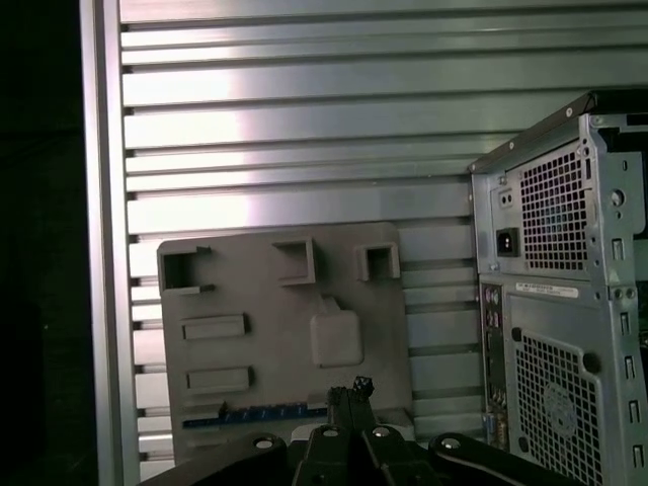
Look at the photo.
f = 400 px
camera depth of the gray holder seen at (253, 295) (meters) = 0.360
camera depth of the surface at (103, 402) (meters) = 0.361
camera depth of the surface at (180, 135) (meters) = 0.370
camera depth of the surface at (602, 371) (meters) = 0.208
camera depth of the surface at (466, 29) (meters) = 0.379
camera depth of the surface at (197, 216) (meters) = 0.369
